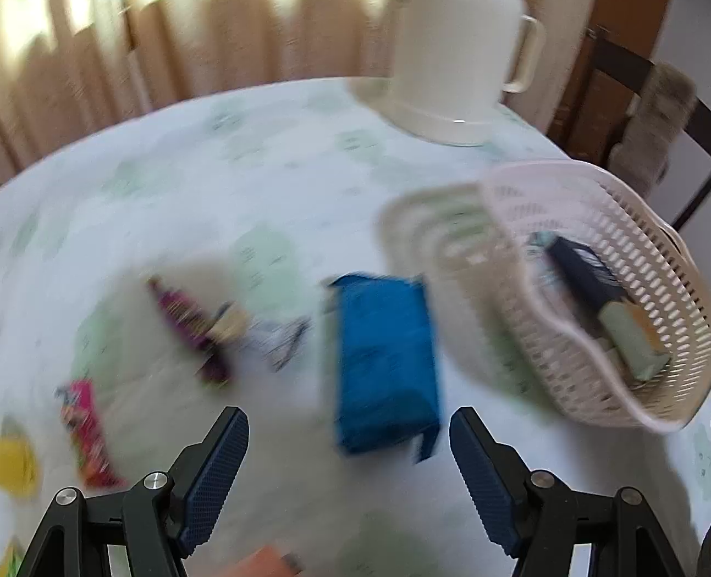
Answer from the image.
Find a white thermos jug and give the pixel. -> (x=462, y=54)
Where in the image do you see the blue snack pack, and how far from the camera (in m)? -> (x=385, y=356), 0.146m
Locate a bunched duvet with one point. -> No bunched duvet in view, so I can't say.
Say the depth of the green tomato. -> I can't answer that: there isn't a green tomato in the photo.
